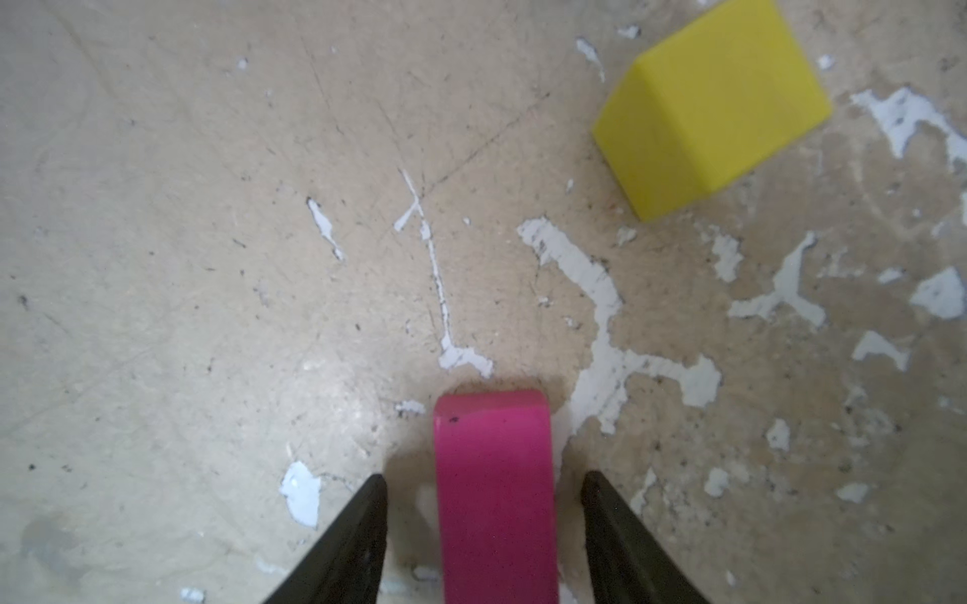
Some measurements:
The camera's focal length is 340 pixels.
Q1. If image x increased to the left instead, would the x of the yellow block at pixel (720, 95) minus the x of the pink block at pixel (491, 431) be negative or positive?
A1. Negative.

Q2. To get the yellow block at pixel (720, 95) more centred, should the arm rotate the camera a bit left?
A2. No.

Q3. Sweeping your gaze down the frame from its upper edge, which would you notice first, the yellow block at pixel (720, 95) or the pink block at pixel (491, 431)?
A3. The yellow block.

